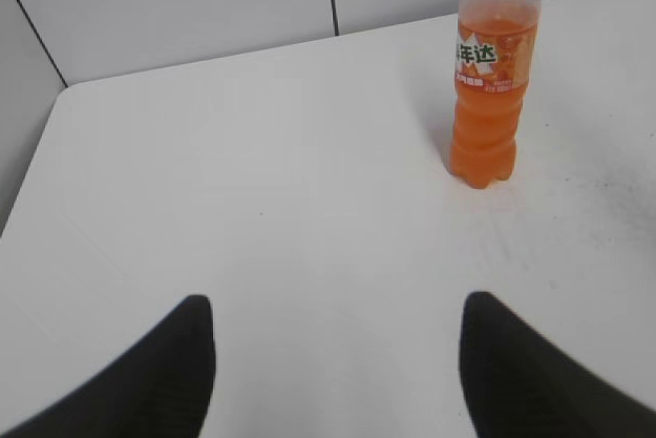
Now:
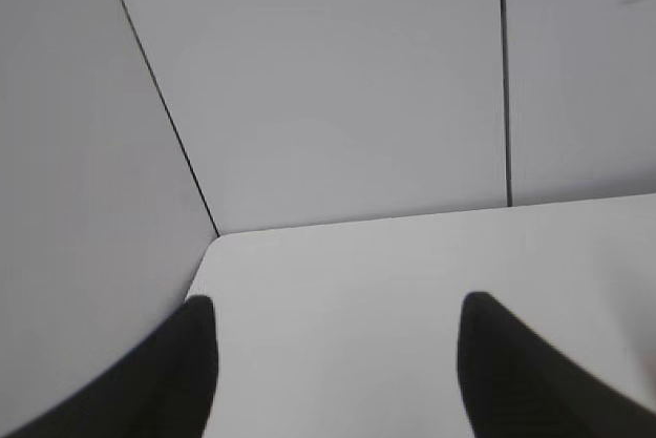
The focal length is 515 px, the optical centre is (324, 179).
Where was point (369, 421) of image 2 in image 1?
[224, 193]
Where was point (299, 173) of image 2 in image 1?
[141, 14]
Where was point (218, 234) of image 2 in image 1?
[66, 85]
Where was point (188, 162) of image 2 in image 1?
[20, 7]
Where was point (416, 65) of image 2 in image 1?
out of view
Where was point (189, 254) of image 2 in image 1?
[38, 100]
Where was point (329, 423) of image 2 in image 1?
[190, 200]
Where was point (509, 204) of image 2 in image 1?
[336, 33]
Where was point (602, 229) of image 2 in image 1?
[406, 41]
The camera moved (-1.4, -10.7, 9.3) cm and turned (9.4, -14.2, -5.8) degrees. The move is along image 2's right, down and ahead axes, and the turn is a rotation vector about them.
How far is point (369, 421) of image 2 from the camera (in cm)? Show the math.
Same point in image 1: (224, 193)
Lens distortion: small
Without the rotation = (224, 193) rotated by (-9.4, 14.2, 5.8) degrees = (347, 274)
Parallax in y = 274 - 421 = -147 px
Pixels from centre = 274 - 179 = 95 px
Depth = (focal length * move down - pixels from centre * move ahead) / parallax = (515 * (-10.7) - 95 * 9.3) / (-147) = (-5510.5 - 883.5) / (-147) = -6394 / (-147) = 43.5 cm
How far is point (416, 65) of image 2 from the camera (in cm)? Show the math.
Same point in image 1: out of view, so can't triangulate
Estimated depth ~ 56.3 cm
